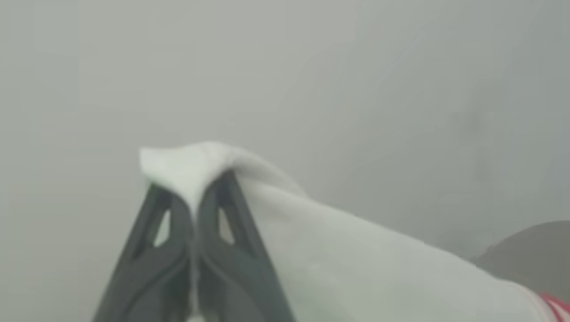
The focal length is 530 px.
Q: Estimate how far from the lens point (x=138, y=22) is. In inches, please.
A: 18.3 inches
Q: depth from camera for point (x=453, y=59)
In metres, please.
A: 0.706 metres
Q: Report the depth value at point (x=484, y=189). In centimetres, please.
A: 82.4 centimetres
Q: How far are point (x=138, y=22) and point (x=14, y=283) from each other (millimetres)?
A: 268 millimetres
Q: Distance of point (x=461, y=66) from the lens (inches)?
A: 28.3 inches
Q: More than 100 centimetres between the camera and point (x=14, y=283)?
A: no
